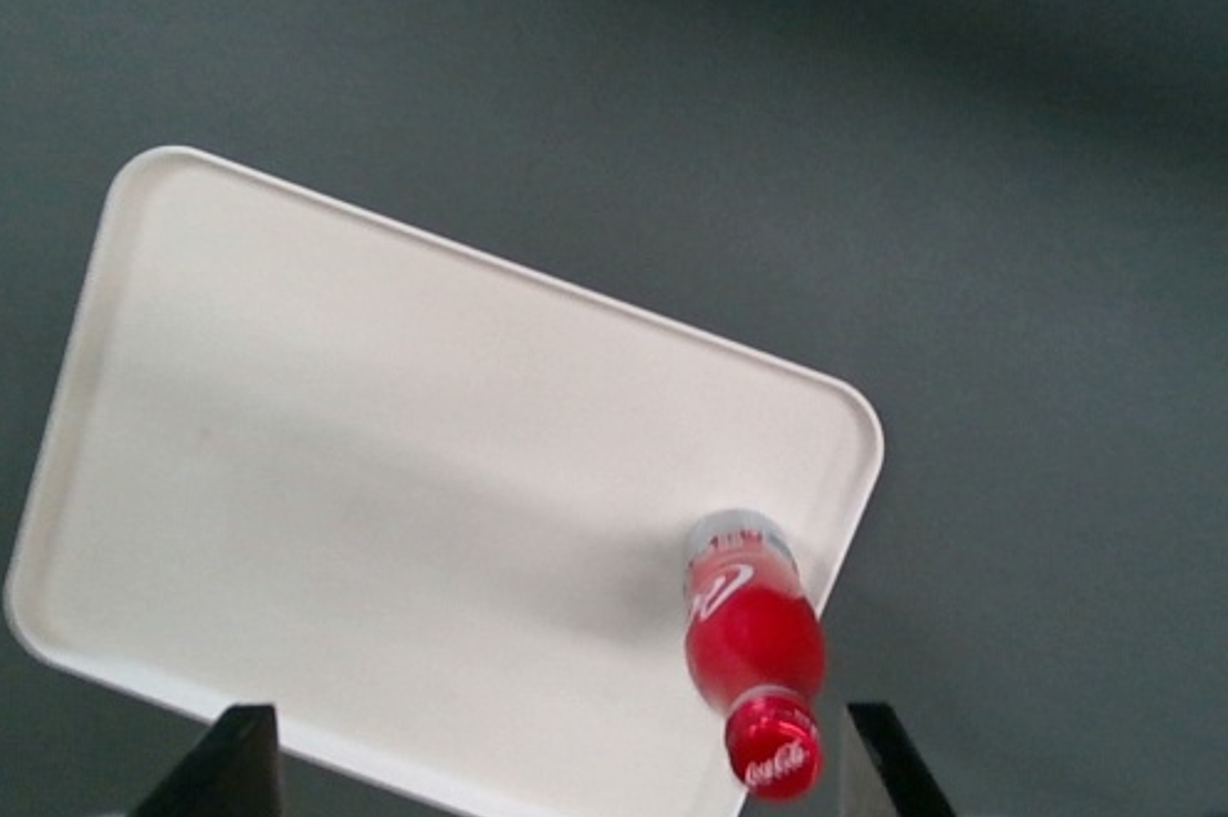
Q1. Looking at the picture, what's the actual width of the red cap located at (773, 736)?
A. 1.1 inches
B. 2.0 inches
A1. A

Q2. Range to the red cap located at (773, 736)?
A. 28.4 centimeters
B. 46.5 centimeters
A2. A

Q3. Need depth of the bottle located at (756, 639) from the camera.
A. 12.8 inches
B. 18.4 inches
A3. A

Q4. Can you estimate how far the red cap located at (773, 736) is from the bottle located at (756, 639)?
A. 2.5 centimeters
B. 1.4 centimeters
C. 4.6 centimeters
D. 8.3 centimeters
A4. C

